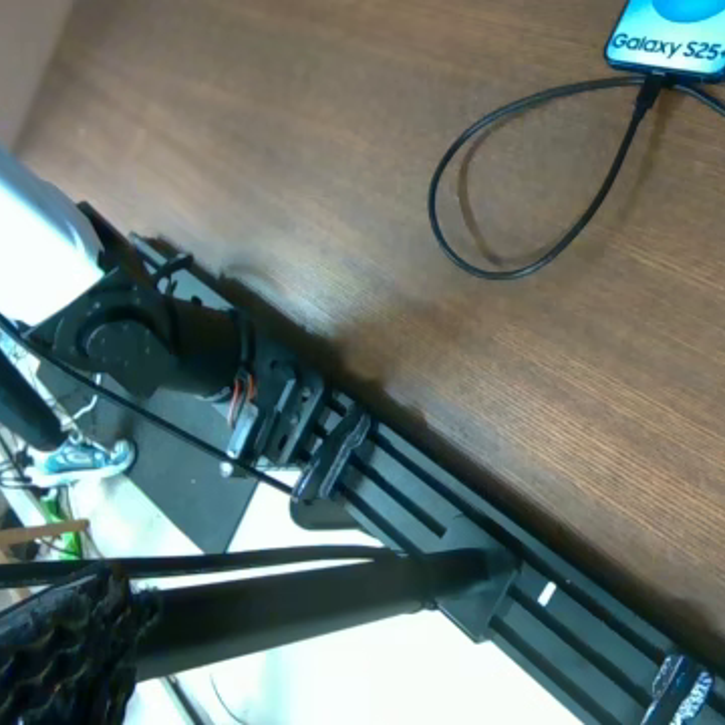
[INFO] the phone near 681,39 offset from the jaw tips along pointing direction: 12.4 in.
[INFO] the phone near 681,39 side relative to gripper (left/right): Right.
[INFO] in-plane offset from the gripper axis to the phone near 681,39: 4.7 in right; 3.3 in up.
